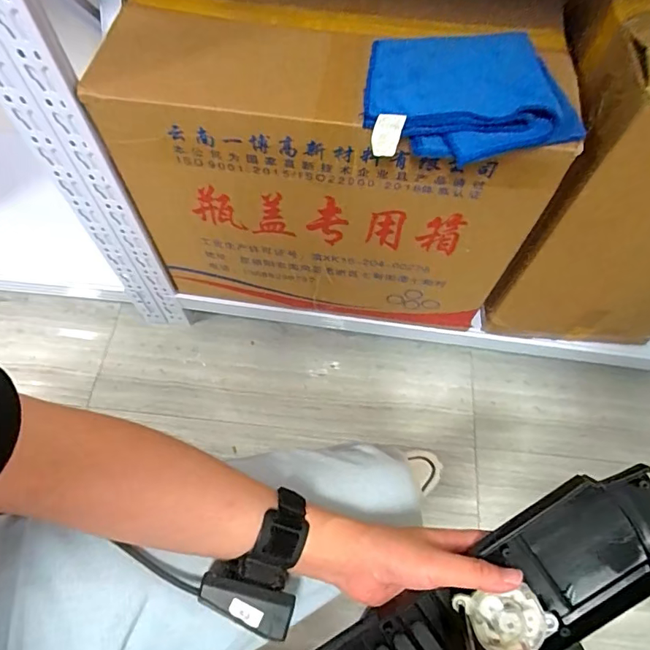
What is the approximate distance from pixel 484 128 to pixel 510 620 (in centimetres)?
45.1

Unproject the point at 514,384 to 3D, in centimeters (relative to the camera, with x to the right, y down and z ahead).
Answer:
(42.4, 13.3, 105.8)

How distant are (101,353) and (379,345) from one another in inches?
24.60

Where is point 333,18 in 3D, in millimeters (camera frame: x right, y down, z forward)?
(11, -397, 613)

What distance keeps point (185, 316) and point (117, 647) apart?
77.6 cm

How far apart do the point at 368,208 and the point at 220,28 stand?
29.8cm

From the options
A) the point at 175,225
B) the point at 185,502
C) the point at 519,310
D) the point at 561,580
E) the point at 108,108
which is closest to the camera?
the point at 185,502

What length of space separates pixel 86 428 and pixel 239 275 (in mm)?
558

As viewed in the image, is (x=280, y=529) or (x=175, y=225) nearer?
(x=280, y=529)

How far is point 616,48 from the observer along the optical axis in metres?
0.539

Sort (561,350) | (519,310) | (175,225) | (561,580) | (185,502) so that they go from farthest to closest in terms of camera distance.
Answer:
(561,350) → (519,310) → (175,225) → (561,580) → (185,502)

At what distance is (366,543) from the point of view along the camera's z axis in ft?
1.162

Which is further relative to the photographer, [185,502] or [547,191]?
[547,191]

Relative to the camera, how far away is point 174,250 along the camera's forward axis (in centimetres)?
83.2

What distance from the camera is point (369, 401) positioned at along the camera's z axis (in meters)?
1.020

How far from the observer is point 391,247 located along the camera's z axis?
0.720m

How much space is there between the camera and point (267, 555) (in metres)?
0.343

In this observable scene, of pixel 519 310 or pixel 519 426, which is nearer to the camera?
pixel 519 310

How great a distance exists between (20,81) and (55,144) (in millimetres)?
94

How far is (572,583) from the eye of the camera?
0.373 meters

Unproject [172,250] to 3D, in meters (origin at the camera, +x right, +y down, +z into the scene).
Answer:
(-0.269, -0.131, 0.834)

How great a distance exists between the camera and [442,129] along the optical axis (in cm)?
50.9

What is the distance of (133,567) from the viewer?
356mm
